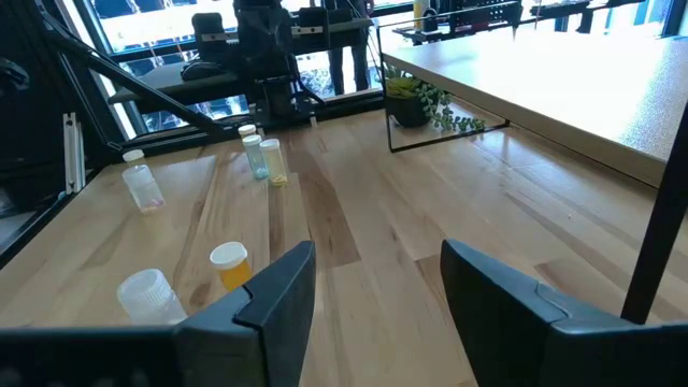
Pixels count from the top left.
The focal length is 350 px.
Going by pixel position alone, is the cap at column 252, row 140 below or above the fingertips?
In the 2D image, the cap at column 252, row 140 is above the fingertips.

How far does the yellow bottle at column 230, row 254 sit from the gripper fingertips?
Estimated at 7.5 in.

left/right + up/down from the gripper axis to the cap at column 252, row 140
You'd move 6.0 in to the left and 1.8 in down.

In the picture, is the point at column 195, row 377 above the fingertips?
No.

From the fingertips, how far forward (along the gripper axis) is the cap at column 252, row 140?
The cap at column 252, row 140 is 15.4 in ahead.

